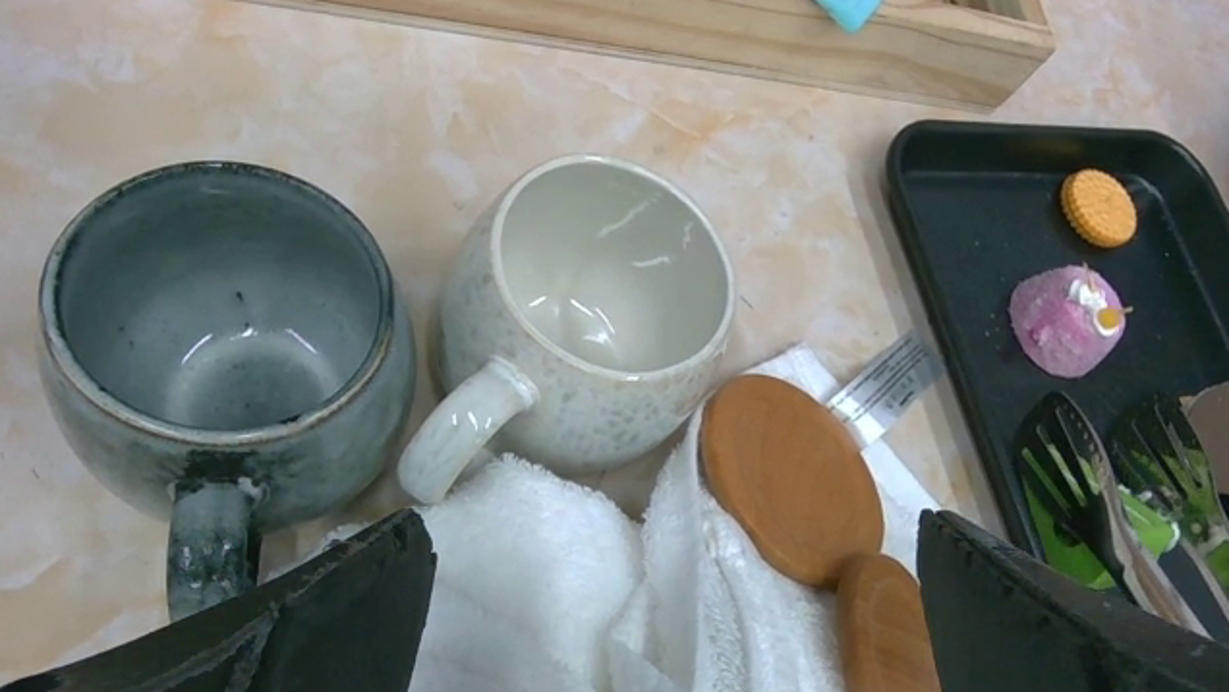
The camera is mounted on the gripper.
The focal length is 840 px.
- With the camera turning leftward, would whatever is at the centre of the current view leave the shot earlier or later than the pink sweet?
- later
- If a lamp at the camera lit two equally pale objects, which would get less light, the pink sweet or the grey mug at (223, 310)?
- the pink sweet
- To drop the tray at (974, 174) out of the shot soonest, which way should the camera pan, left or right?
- left
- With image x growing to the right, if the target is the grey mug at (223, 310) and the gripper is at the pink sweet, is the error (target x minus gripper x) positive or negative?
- negative
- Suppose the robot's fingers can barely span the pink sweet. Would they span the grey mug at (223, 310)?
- no
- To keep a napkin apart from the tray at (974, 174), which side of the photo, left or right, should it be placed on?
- left
